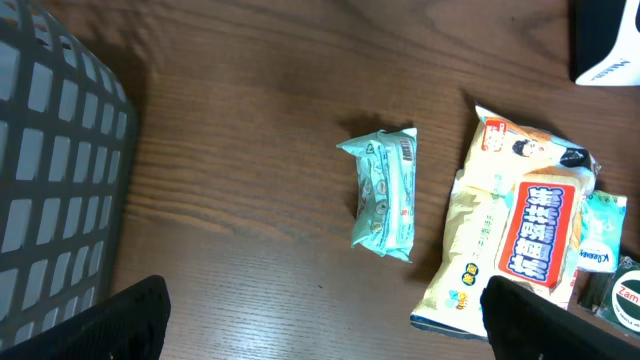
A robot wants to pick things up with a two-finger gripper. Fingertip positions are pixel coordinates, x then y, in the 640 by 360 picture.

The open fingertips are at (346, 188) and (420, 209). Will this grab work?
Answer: Yes

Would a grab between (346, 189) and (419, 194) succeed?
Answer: Yes

